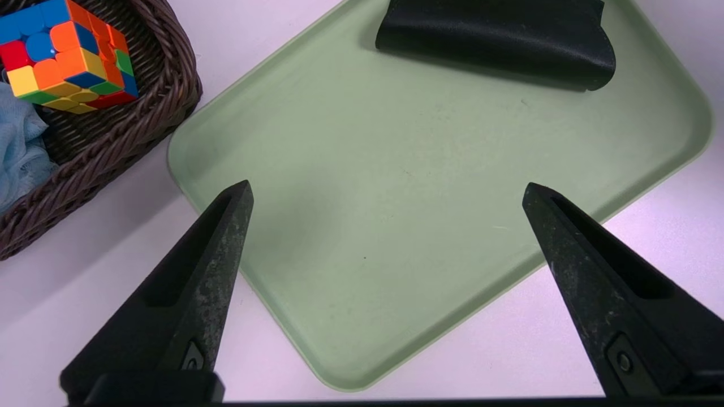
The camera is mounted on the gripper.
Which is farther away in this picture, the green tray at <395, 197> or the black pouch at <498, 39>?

green tray

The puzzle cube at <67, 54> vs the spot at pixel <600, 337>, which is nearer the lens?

spot at pixel <600, 337>

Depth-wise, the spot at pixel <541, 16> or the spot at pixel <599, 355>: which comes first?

spot at pixel <599, 355>

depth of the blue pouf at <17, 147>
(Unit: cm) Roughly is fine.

26

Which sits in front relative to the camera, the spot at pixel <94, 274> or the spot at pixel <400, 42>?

spot at pixel <400, 42>

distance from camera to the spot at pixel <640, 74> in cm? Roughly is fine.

29

